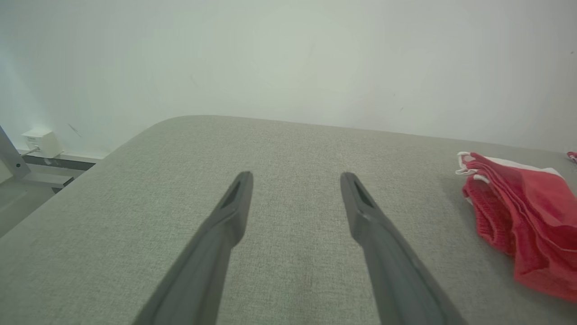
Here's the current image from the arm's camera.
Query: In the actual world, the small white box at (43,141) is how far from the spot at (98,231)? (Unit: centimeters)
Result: Approximately 84.7 centimeters.
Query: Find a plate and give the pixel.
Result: This photo doesn't show any plate.
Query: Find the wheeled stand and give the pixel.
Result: I'd need a view that shows the wheeled stand, and this one doesn't.
